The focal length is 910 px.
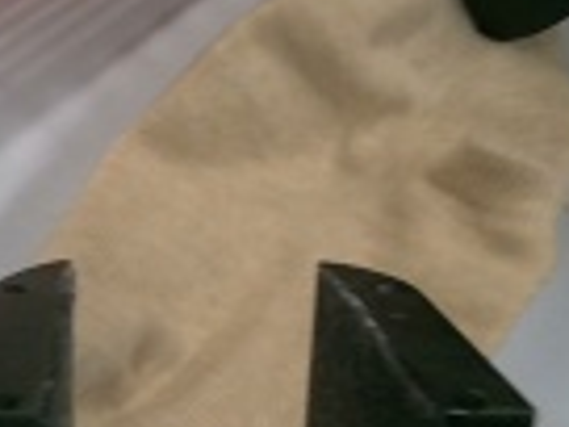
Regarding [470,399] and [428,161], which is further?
[428,161]

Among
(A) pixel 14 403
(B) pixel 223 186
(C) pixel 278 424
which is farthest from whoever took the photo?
(B) pixel 223 186

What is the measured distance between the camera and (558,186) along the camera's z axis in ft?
0.665

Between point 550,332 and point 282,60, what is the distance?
0.086 m

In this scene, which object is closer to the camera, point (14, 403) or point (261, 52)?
point (14, 403)

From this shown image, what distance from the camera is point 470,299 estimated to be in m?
0.186

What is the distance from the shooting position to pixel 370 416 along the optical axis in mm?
91

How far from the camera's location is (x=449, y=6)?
20.8 cm

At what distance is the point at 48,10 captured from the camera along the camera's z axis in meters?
0.199

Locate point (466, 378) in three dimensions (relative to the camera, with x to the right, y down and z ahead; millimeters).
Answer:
(16, 15, 84)

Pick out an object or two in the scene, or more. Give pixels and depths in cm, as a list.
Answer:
- sock (349,182): 19.5 cm

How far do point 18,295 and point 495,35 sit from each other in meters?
0.141

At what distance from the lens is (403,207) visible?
0.195m

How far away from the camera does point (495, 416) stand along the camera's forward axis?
78mm

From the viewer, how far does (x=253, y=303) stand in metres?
0.171

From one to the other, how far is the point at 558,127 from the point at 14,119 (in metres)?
0.116

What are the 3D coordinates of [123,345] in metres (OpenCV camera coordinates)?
(-0.028, 0.022, 0.153)

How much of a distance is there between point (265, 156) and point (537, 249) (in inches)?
2.24
